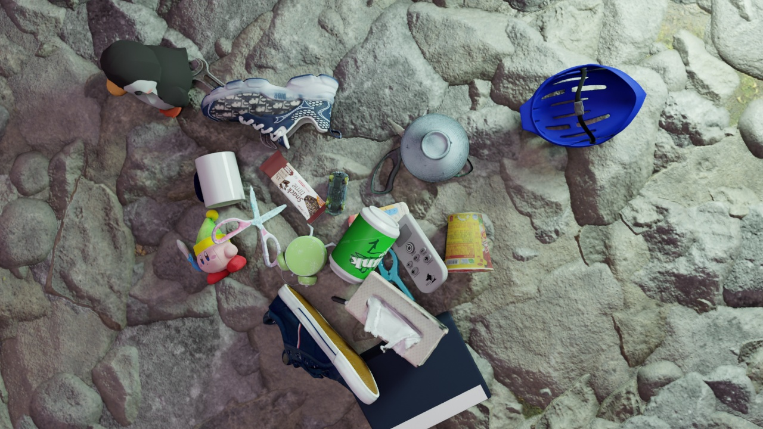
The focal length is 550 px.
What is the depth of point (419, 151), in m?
1.09
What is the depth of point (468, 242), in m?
1.01
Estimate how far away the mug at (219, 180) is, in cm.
110.2
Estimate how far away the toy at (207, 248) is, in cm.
110.6
